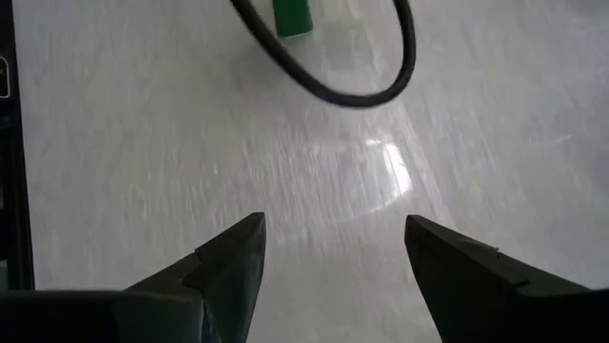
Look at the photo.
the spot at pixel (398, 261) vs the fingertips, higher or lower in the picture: lower
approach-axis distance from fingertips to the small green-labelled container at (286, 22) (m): 0.202
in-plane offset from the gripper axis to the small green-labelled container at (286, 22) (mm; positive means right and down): (-29, -85)
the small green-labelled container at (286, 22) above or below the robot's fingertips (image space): above
